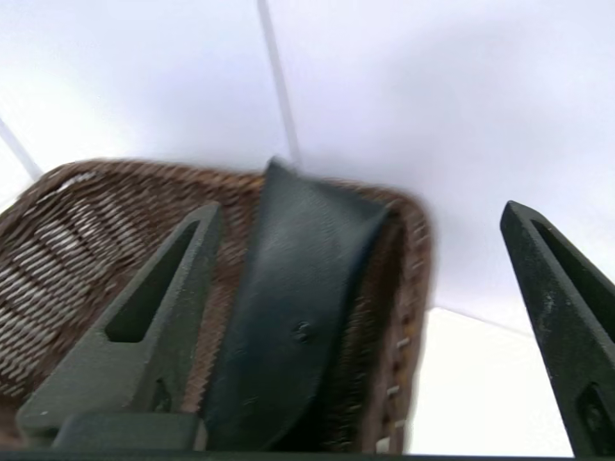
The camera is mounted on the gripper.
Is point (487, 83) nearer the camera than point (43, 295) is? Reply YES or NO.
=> YES.
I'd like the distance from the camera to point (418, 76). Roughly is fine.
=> Approximately 20 centimeters.
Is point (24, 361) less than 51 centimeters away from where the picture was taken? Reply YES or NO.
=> YES.
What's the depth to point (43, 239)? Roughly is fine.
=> Approximately 32 centimeters.
